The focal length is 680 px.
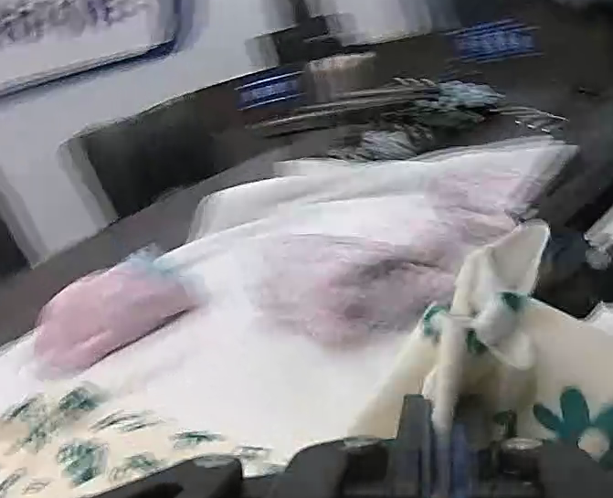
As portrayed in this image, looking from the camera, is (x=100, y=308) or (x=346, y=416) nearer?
(x=346, y=416)

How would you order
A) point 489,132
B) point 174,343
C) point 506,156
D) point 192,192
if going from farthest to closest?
point 192,192, point 489,132, point 506,156, point 174,343

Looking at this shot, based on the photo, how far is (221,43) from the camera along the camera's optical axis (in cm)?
393.5

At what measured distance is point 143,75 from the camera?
3493 millimetres

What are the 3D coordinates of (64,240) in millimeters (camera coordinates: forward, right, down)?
(3094, -1157, -39)

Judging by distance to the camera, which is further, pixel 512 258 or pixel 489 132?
pixel 489 132

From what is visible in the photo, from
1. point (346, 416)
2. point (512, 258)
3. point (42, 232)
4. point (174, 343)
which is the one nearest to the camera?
point (512, 258)

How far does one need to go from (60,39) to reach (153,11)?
0.635 meters

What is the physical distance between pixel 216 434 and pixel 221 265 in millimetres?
396

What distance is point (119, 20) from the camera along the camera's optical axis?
131.66 inches

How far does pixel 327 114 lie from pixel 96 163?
96.3cm

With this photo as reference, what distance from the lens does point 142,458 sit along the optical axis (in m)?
0.374

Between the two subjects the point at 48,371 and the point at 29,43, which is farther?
the point at 29,43

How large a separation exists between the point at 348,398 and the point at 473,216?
0.283m

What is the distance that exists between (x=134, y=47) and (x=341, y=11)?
1917 mm

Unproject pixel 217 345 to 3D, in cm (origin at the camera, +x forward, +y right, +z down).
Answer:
(58.7, -7.8, 8.3)

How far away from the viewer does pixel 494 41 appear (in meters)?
2.609

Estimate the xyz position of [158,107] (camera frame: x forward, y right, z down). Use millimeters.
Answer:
(2172, -496, -457)

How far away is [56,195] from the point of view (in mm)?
3076

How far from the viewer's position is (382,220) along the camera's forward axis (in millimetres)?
710

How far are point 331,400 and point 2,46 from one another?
2.964m

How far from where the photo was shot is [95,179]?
6.211ft

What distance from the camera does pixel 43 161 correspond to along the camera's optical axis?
9.924 feet
